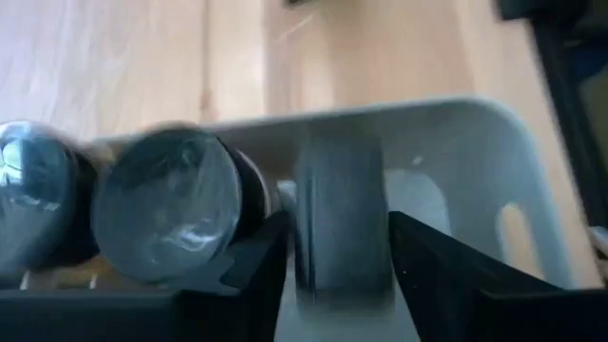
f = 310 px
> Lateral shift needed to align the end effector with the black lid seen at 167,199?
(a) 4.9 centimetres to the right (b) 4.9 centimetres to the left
b
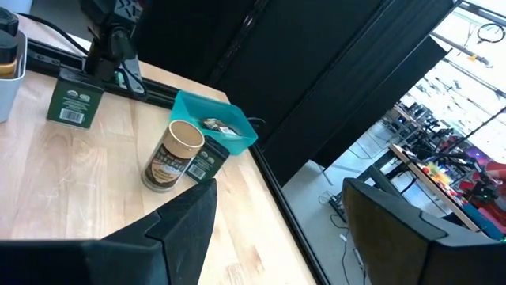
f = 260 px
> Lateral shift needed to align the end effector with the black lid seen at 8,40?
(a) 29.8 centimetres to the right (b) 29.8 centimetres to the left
b
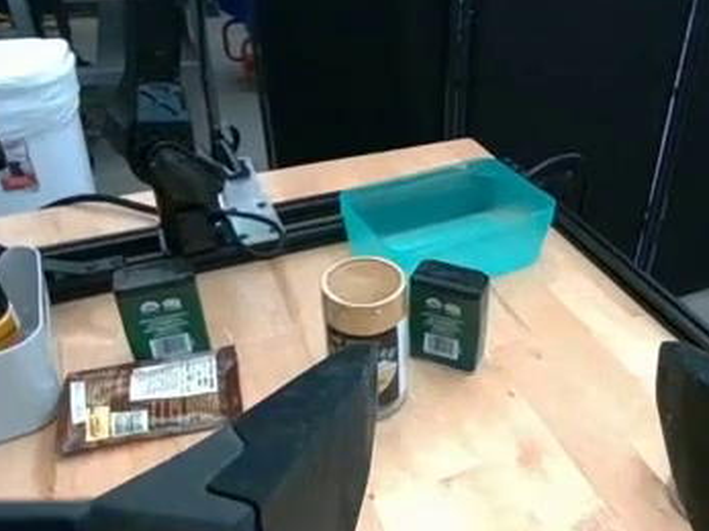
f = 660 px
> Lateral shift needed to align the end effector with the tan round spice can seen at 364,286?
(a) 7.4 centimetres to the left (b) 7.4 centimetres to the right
a
